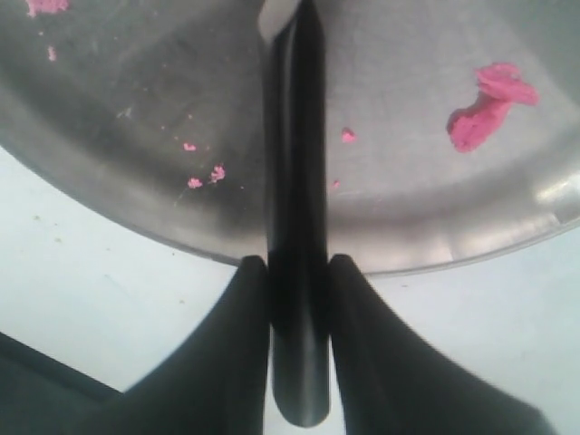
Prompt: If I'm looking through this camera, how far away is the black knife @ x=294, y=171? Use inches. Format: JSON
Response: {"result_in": 4.7}

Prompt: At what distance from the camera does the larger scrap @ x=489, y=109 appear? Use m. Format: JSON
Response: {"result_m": 0.142}

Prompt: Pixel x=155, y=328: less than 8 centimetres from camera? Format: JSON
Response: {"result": false}

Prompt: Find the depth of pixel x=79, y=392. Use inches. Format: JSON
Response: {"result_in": 8.6}

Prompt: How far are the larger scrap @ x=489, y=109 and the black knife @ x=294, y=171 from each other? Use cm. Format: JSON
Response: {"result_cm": 7.0}

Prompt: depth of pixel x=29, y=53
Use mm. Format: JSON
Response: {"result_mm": 132}

